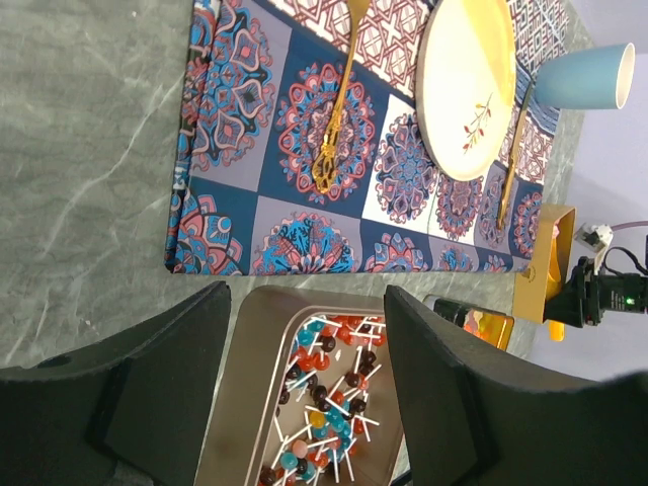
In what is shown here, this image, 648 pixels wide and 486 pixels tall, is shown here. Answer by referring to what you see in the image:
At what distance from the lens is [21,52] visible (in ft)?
0.582

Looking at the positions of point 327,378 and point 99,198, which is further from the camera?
point 327,378

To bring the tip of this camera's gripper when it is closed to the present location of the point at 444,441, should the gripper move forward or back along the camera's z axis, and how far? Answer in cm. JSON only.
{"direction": "back", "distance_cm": 7.2}

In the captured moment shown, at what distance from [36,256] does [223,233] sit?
10.2cm

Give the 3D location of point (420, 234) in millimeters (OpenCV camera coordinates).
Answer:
(107, -12, 434)

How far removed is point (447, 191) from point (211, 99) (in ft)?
1.002

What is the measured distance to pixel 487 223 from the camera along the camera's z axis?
55.2 centimetres

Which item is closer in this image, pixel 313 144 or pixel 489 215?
pixel 313 144

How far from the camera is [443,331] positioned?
97 millimetres

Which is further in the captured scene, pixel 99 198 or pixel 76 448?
pixel 99 198

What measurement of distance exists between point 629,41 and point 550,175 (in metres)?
0.285

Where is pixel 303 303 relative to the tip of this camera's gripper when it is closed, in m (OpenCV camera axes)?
(-0.007, 0.022, 0.121)

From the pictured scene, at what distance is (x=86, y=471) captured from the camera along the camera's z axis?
67 millimetres

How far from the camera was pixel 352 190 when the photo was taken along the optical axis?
1.136 ft

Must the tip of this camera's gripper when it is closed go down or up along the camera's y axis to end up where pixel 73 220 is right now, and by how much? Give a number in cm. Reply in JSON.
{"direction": "up", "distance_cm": 3.1}

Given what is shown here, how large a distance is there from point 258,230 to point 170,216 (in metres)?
0.064

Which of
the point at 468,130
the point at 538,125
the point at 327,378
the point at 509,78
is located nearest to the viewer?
the point at 327,378

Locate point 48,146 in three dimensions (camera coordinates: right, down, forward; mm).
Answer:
(-134, -48, 191)

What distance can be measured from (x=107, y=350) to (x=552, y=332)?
2.486 ft

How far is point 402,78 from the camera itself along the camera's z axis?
0.363 meters

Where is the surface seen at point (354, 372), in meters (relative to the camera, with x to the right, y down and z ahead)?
(0.032, 0.125, 0.392)

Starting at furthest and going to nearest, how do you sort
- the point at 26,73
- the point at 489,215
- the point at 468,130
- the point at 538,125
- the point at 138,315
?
the point at 538,125, the point at 489,215, the point at 468,130, the point at 138,315, the point at 26,73

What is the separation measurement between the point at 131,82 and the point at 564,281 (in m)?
0.802

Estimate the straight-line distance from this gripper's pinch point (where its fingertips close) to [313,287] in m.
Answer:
0.192

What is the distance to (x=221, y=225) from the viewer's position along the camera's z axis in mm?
259

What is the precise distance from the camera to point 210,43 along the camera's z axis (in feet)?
0.761

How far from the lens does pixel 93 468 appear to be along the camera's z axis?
0.068 metres
